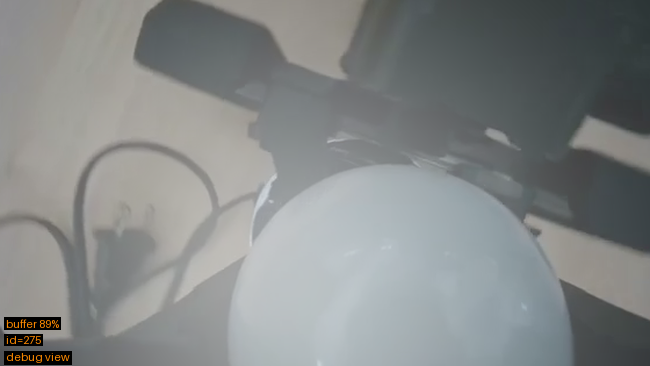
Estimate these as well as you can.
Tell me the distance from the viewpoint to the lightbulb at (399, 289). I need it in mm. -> 60mm.
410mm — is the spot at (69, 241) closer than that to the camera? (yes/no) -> Yes.
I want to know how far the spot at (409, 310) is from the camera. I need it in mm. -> 60mm.
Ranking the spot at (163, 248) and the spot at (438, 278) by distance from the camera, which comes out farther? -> The spot at (163, 248).
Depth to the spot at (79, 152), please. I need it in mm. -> 197mm.
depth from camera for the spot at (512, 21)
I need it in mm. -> 72mm.
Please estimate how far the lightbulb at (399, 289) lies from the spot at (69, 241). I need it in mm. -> 198mm.
